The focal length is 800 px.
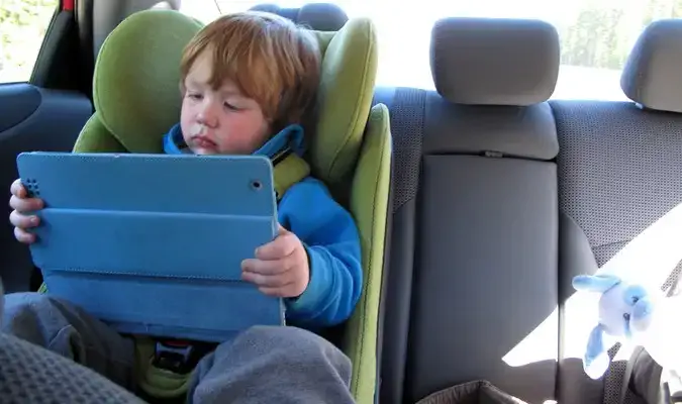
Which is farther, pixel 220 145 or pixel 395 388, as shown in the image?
pixel 395 388

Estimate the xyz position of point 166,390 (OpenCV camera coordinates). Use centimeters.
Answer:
(-25, 27, 112)

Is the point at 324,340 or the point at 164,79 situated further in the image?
the point at 164,79

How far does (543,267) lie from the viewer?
1.61 m

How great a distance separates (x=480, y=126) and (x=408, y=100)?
0.55 ft

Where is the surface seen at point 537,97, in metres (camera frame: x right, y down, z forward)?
(0.39, -0.21, 1.60)

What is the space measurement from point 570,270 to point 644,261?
0.15 meters

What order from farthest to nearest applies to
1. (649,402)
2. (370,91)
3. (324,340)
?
(649,402) > (370,91) > (324,340)

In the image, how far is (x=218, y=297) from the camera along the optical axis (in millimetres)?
1084

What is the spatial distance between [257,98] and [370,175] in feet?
0.74

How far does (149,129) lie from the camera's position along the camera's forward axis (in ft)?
4.83

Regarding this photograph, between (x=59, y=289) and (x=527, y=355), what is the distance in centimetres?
93

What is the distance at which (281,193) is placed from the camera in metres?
1.30

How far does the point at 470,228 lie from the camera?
5.34ft

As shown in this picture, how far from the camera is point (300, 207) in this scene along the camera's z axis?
4.15 feet

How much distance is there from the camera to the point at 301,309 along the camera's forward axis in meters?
1.14

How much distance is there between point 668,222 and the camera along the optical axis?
5.27ft

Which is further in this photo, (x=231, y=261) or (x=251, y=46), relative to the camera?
(x=251, y=46)

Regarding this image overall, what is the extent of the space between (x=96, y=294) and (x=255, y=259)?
0.88 ft

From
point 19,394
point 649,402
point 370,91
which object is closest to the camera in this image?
point 19,394

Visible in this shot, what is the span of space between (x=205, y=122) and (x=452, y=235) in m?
0.60

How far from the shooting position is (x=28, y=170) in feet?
3.50

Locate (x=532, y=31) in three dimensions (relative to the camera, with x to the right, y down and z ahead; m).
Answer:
(0.38, -0.34, 1.58)
